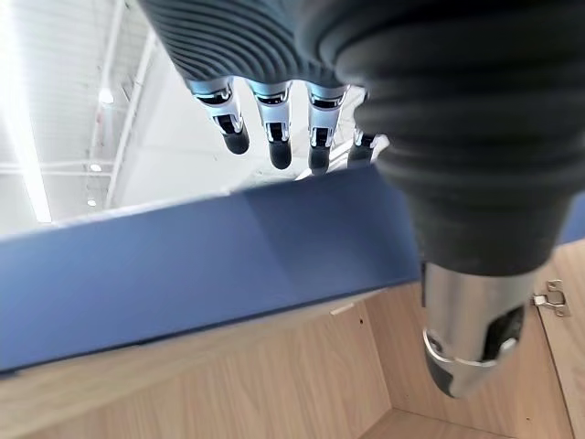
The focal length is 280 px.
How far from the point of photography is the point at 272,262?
4.14 inches

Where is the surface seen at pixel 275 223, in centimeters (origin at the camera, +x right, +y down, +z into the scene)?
(-0.9, -0.5, 10.4)

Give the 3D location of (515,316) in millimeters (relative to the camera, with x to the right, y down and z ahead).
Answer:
(48, 18, 64)

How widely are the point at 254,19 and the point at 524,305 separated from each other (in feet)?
0.292

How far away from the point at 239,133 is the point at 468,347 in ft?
0.507

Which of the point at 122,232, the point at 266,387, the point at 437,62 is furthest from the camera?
the point at 266,387

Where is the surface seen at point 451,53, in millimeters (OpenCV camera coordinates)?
(22, -27, 43)

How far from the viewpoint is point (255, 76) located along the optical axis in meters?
0.093

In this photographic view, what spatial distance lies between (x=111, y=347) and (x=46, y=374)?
3.1cm

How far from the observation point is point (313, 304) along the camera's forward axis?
10.4 cm

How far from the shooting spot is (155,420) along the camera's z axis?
13.86 inches

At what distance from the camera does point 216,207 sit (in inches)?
4.08

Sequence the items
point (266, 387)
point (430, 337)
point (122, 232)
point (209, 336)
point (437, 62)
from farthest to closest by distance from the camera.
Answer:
point (266, 387) → point (209, 336) → point (122, 232) → point (430, 337) → point (437, 62)

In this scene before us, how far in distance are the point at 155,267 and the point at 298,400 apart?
46.7 centimetres

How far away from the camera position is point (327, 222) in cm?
10.4

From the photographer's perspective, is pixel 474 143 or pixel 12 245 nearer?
pixel 474 143

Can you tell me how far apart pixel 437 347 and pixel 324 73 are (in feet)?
0.297

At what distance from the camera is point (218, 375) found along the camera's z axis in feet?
1.346

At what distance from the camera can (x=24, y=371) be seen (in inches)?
3.82

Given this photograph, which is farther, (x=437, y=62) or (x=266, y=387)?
(x=266, y=387)

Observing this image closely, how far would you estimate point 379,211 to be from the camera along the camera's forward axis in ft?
0.350

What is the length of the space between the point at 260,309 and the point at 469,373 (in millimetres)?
66

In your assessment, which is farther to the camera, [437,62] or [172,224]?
[172,224]
